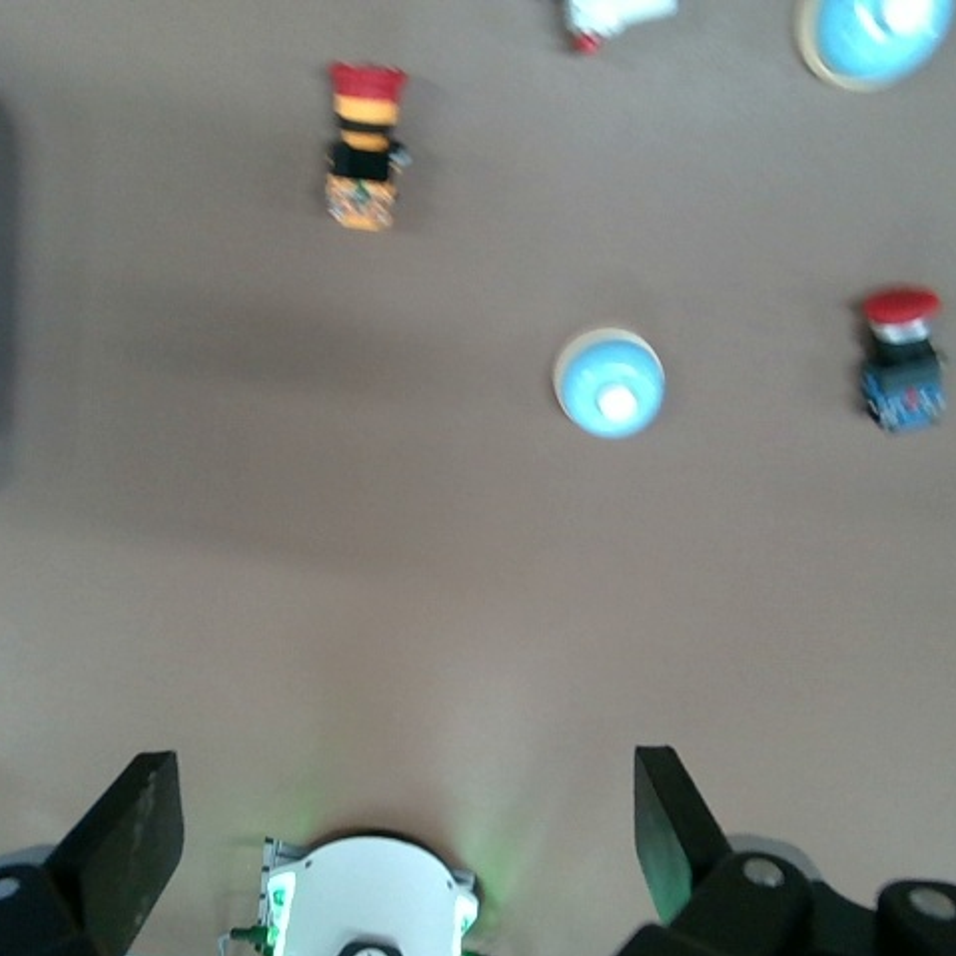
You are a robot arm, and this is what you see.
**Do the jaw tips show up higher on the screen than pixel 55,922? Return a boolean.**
True

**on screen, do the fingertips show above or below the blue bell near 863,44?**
Below

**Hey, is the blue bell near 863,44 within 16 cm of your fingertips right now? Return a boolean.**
False

